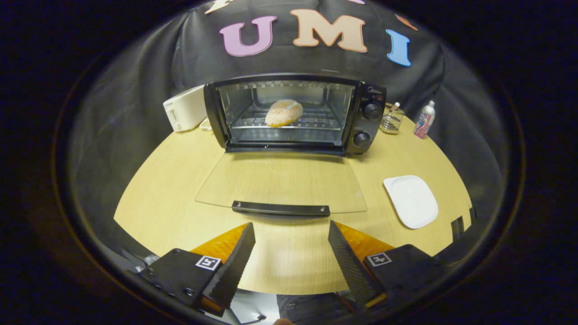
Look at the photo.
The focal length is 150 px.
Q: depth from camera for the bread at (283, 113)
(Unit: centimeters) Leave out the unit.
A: 25.8
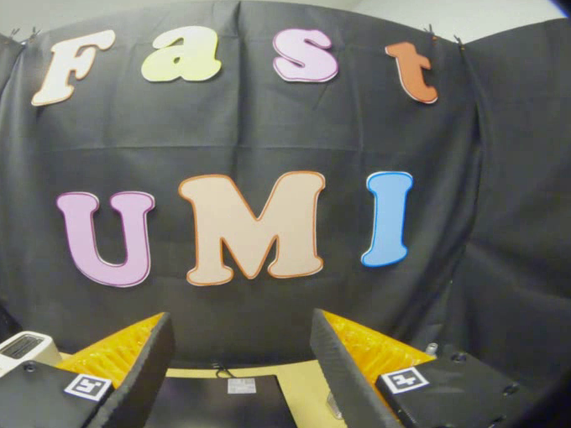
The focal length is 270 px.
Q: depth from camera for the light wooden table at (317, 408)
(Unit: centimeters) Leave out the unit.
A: 50.2
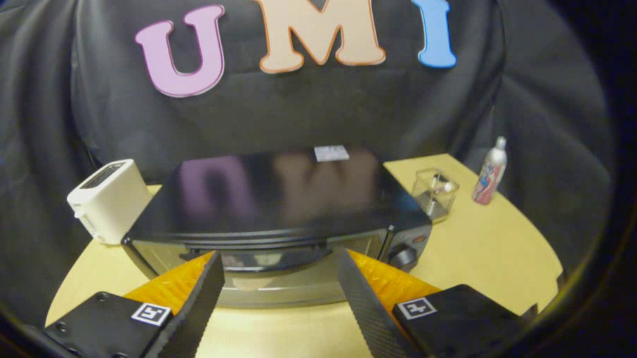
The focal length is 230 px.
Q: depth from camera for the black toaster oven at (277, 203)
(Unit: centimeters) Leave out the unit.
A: 23.0
